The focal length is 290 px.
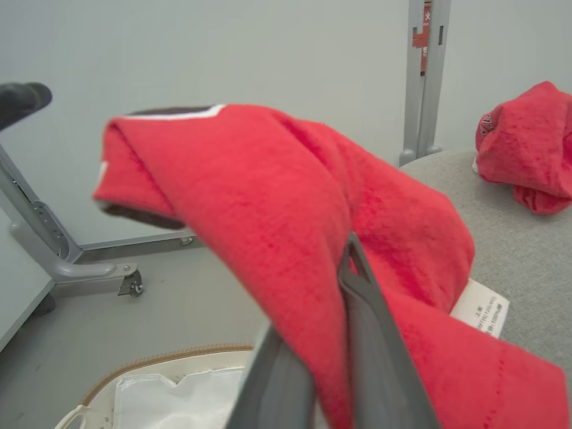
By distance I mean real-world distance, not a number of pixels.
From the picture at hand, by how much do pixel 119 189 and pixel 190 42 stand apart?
63.2cm

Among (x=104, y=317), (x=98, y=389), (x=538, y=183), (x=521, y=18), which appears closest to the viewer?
(x=538, y=183)

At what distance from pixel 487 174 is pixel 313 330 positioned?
304mm

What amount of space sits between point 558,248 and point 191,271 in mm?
797

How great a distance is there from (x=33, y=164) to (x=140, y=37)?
42.6cm

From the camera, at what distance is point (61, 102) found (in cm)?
66.7

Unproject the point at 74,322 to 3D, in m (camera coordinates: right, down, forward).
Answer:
(-0.516, 0.264, 0.766)

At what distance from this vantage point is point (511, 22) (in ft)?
1.724

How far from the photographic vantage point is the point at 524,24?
52.4cm

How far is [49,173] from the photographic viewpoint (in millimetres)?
768

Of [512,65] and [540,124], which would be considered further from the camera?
[512,65]

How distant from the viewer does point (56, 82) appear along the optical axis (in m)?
0.642

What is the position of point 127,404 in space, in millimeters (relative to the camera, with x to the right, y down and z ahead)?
(-235, 284, 457)

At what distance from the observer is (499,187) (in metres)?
0.308

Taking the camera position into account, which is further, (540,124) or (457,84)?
(457,84)

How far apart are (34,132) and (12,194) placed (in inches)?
6.33

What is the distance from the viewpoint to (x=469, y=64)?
0.578 meters

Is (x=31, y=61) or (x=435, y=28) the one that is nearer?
(x=435, y=28)

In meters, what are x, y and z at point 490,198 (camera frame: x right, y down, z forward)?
(0.230, -0.018, 0.301)

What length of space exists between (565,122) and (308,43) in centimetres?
48.1

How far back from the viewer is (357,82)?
618mm

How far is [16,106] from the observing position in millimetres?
118

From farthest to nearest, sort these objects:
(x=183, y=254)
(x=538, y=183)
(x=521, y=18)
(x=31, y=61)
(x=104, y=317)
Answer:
1. (x=183, y=254)
2. (x=104, y=317)
3. (x=31, y=61)
4. (x=521, y=18)
5. (x=538, y=183)
